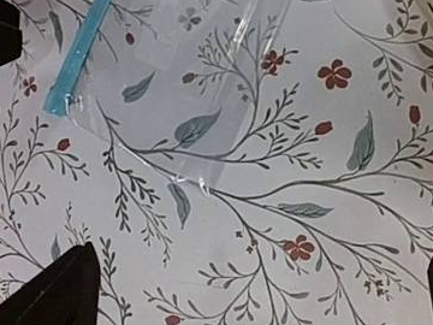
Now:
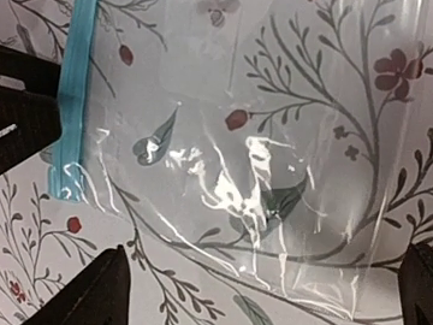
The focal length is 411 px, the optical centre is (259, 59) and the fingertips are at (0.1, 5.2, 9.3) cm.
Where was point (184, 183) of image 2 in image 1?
[151, 113]
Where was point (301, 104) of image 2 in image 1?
[223, 72]
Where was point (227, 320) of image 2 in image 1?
[161, 203]
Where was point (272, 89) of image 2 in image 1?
[209, 64]
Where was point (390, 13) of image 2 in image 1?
[272, 34]
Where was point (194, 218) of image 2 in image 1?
[153, 133]
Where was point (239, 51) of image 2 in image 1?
[196, 43]
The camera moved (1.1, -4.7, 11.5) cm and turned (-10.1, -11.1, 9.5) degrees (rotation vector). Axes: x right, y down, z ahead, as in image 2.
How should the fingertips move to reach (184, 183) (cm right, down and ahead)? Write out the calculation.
In image 1: (151, 113)
Lens distortion: small
With the camera's turn undone = (151, 113) rotated by (10.1, 11.1, -9.5) degrees = (237, 50)
Parallax in y = 50 − 183 = -133 px
Pixels from centre = 50 − 59 = -9 px
Depth = (focal length × move down − pixels from centre × move ahead) ÷ parallax = (411 × (-4.7) − (-9) × 11.5) ÷ (-133) = (-1931.7 − (-103.5)) ÷ (-133) = -1828.2 ÷ (-133) = 13.7 cm
Right of the camera ≈ -2.6 cm
Down from the camera ≈ 4.3 cm
From the fingertips = (right, down, depth) − fingertips = (-2.6, 4.3, 13.7) − (0.1, 5.2, 9.3) = (-2.7, -0.9, 4.4) cm
Is that point where the fingertips would close? no
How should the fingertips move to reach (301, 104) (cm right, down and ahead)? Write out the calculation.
In image 1: (223, 72)
Lens distortion: small
With the camera's turn undone = (223, 72) rotated by (10.1, 11.1, -9.5) degrees = (299, -2)
Parallax in y = -2 − 104 = -106 px
Pixels from centre = -2 − 59 = -61 px
Depth = (focal length × move down − pixels from centre × move ahead) ÷ parallax = (411 × (-4.7) − (-61) × 11.5) ÷ (-106) = (-1931.7 − (-701.5)) ÷ (-106) = -1230.2 ÷ (-106) = 11.6 cm
Right of the camera = (x − centre x) × depth ÷ focal length = (301 − 259) × 11.6 ÷ 411 = 1.2 cm
Down from the camera = (y − centre y) × depth ÷ focal length = (104 − 59) × 11.6 ÷ 411 = 1.3 cm
From the fingertips = (right, down, depth) − fingertips = (1.2, 1.3, 11.6) − (0.1, 5.2, 9.3) = (1.1, -3.9, 2.3) cm
Is that point where the fingertips would close? no
